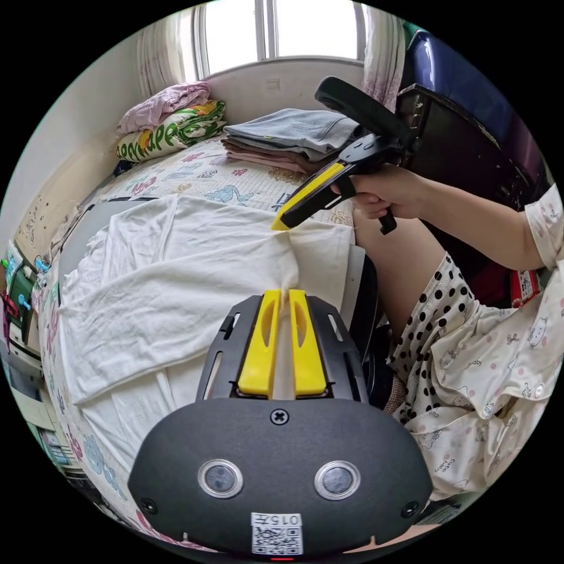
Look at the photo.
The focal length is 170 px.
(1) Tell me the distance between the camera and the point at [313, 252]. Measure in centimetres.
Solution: 38.1 centimetres
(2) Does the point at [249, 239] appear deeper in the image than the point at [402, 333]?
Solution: No
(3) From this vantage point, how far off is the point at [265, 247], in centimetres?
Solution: 37.4 centimetres
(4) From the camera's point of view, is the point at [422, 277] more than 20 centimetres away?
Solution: Yes
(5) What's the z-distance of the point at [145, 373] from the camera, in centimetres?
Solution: 24.3 centimetres
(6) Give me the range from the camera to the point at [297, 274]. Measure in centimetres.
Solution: 34.6 centimetres
